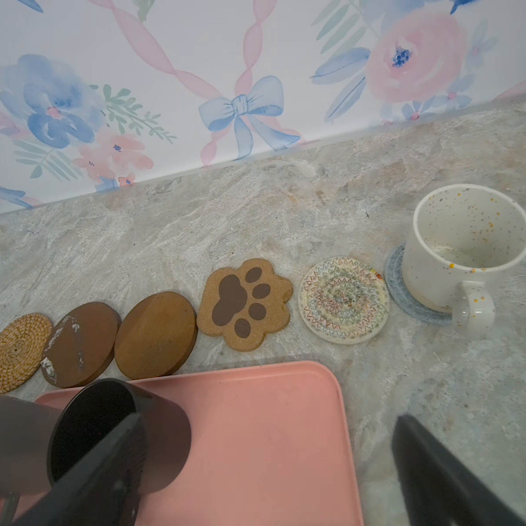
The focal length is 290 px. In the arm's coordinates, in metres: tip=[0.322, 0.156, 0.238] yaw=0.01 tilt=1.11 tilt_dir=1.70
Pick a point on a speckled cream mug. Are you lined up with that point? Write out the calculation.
Speckled cream mug: pixel (468, 242)
Going straight down, the gripper lands at: (322, 468)
Error right in the picture ≈ 0.182 m
Error up in the picture ≈ 0.186 m
Picture right, in the arm's axes = (cos(yaw), sin(yaw)) = (cos(0.01), sin(0.01)) = (1.000, 0.010)
Picture up, in the arm's axes = (-sin(yaw), cos(yaw)) = (-0.010, 1.000)
Move = error right × picture right + error up × picture up = 0.182 × (1.000, 0.010) + 0.186 × (-0.010, 1.000) = (0.180, 0.188) m
Target = tip + move = (0.322, 0.156) + (0.180, 0.188) = (0.502, 0.344) m
Distance to move = √(0.180² + 0.188²) = 0.260 m
Lined up (within 0.02 m)? 0.260 ≥ 0.02, so no
